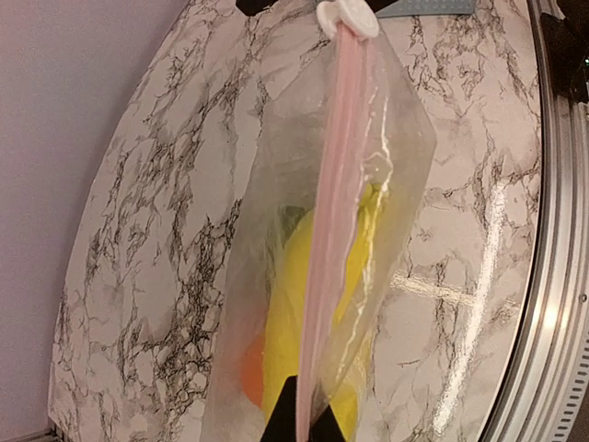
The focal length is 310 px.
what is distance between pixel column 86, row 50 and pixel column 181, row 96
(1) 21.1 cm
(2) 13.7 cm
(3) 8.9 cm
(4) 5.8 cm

1

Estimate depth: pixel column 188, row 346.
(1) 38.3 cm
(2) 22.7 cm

1

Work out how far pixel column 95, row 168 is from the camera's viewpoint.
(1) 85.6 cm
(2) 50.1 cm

2

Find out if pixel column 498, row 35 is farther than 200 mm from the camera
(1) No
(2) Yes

2

